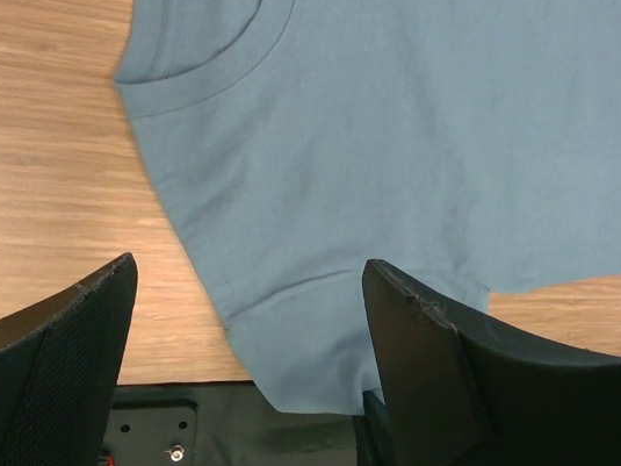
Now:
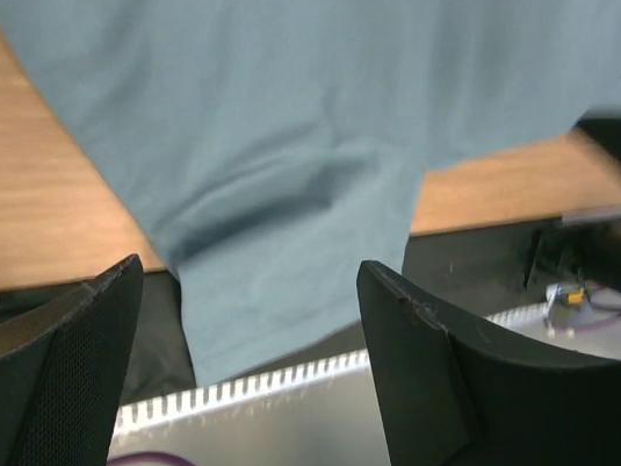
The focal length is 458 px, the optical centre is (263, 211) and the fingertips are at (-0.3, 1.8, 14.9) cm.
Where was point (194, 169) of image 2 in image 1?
[271, 268]
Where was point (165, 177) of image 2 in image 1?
[246, 273]
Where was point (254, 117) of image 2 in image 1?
[328, 230]
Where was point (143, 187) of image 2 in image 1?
[226, 280]
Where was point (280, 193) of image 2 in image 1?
[345, 296]
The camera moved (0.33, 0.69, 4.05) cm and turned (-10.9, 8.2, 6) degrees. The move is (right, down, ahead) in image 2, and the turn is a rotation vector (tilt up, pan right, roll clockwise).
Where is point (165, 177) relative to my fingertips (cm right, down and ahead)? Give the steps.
Match in image 1: (246, 273)
Lens distortion: small
With the camera's turn undone = (246, 273) rotated by (10.9, -8.2, -6) degrees = (182, 191)
Shift in x = 182 - 165 = 17 px
Pixels from centre = 182 - 263 = -81 px
Depth = (focal length * move right - pixels from centre * move ahead) / shift = (458 * 0.33 - (-81) * 4.05) / 17 = (151.14 - (-328.05)) / 17 = 479.19 / 17 = 28.2 cm
Right of the camera = (x - centre x) * depth / focal length = (165 - 263) * 28.2 / 458 = -6.0 cm
Down from the camera = (y - centre y) * depth / focal length = (177 - 211) * 28.2 / 458 = -2.1 cm
From the fingertips = (right, down, depth) - fingertips = (-6.0, -2.1, 28.2) - (-0.3, 1.8, 14.9) = (-5.7, -3.9, 13.3) cm
Would the fingertips close on that exact spot? no
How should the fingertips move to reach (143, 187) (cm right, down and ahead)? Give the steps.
Match in image 1: (226, 280)
Lens distortion: small
With the camera's turn undone = (226, 280) rotated by (10.9, -8.2, -6) degrees = (163, 200)
Shift in x = 163 - 143 = 20 px
Pixels from centre = 163 - 263 = -100 px
Depth = (focal length * move right - pixels from centre * move ahead) / shift = (458 * 0.33 - (-100) * 4.05) / 20 = (151.14 - (-405)) / 20 = 556.14 / 20 = 27.8 cm
Right of the camera = (x - centre x) * depth / focal length = (143 - 263) * 27.8 / 458 = -7.3 cm
Down from the camera = (y - centre y) * depth / focal length = (187 - 211) * 27.8 / 458 = -1.5 cm
From the fingertips = (right, down, depth) - fingertips = (-7.3, -1.5, 27.8) - (-0.3, 1.8, 14.9) = (-7.0, -3.3, 12.9) cm
Would the fingertips close on that exact spot? no
